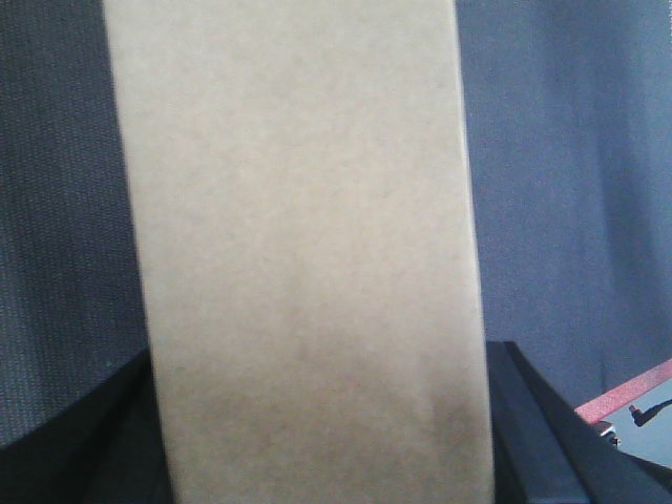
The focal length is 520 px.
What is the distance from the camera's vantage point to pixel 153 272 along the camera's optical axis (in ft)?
0.253

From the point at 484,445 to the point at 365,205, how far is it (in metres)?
0.039

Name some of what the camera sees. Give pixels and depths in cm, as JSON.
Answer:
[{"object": "thin red strip", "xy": [630, 392], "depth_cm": 50.2}]

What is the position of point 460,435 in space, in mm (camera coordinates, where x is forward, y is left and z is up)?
(76, -20, -30)

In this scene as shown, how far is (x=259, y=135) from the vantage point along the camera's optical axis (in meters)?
0.077

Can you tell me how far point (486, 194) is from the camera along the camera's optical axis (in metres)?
0.413

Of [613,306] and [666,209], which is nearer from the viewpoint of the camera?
[613,306]

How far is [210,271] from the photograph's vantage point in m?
0.077

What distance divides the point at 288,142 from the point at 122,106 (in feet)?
0.081

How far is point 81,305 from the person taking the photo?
25.2 centimetres

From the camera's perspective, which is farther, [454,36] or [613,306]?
[613,306]

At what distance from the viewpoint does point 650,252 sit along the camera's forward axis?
548 mm

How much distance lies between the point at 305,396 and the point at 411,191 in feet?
0.112

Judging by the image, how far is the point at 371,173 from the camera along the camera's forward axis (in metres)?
0.077

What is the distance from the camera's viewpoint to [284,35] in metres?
0.076

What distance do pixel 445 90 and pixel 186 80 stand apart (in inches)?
1.51

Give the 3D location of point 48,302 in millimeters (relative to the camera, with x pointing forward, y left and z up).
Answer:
(244, 128, -34)

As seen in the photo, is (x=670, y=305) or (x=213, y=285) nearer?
(x=213, y=285)
